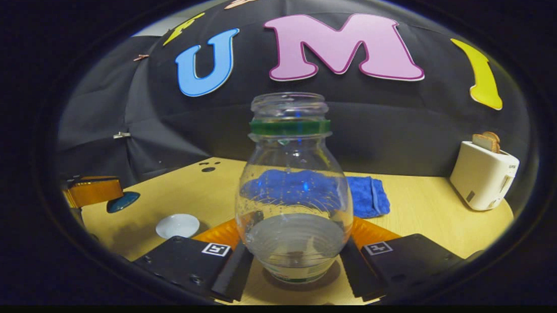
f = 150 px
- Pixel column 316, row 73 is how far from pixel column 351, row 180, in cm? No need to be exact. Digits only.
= 31
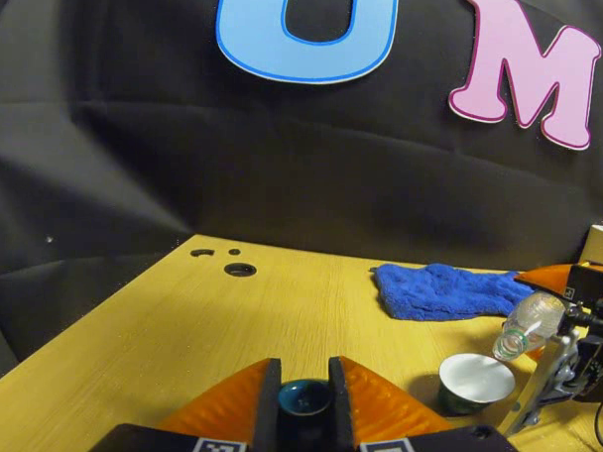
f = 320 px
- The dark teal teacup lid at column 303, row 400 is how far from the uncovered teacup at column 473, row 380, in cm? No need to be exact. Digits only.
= 23
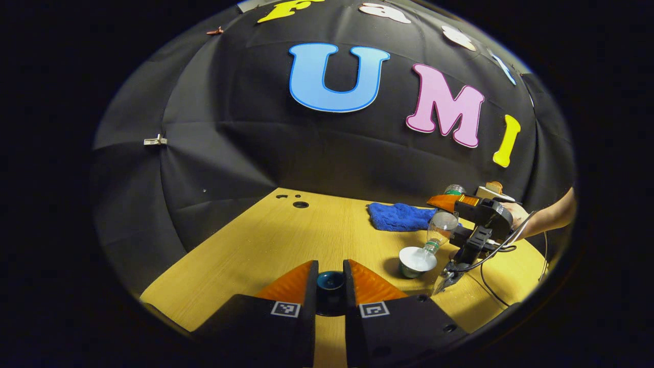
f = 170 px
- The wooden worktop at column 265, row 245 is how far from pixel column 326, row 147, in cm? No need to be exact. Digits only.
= 41
